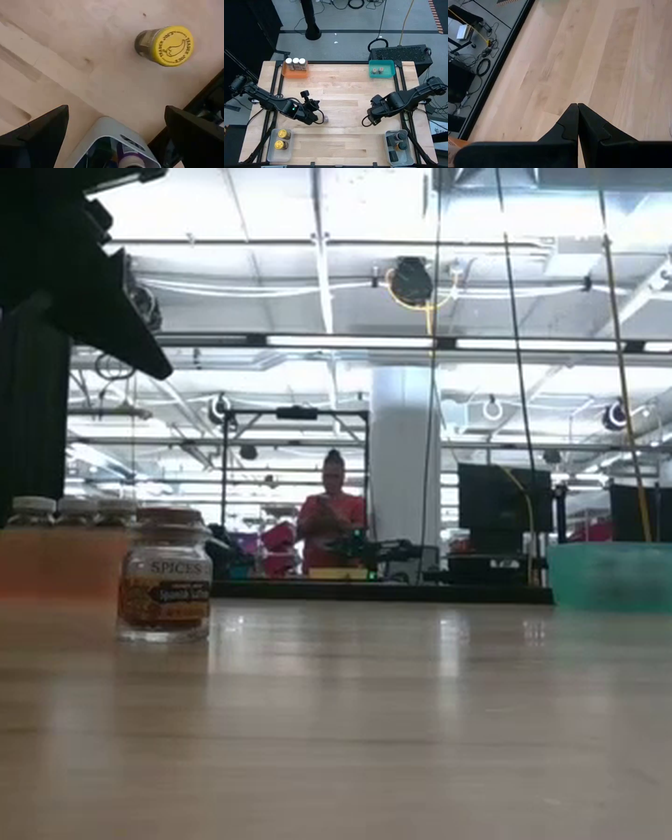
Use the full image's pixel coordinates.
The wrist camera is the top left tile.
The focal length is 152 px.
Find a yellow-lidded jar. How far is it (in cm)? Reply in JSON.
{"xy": [164, 45], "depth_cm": 17.9}
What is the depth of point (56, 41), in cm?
27.6
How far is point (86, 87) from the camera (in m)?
0.30
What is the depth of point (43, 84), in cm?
29.9
